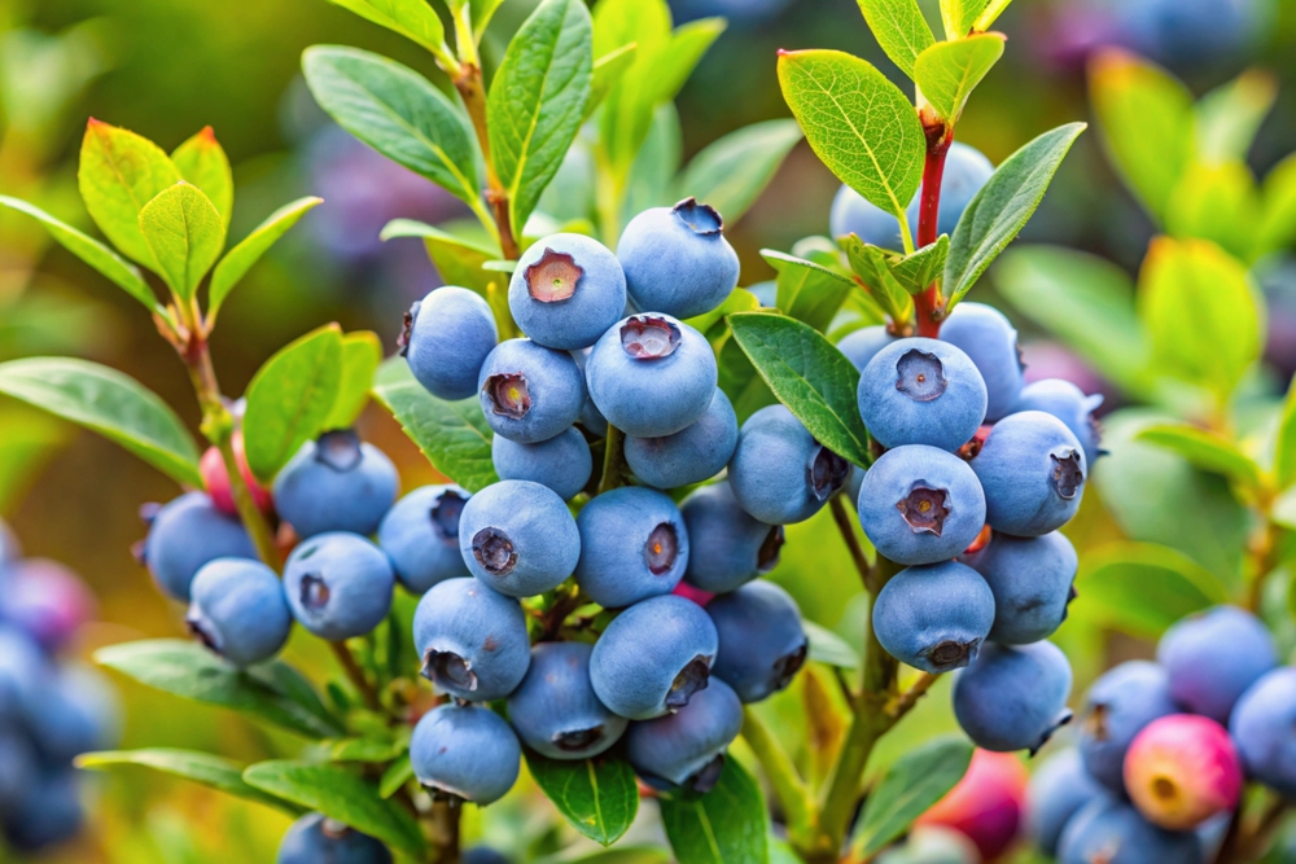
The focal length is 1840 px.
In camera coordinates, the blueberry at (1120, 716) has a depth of 0.23 m.
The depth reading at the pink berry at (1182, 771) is 0.22 m.
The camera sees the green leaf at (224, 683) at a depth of 0.21 m.
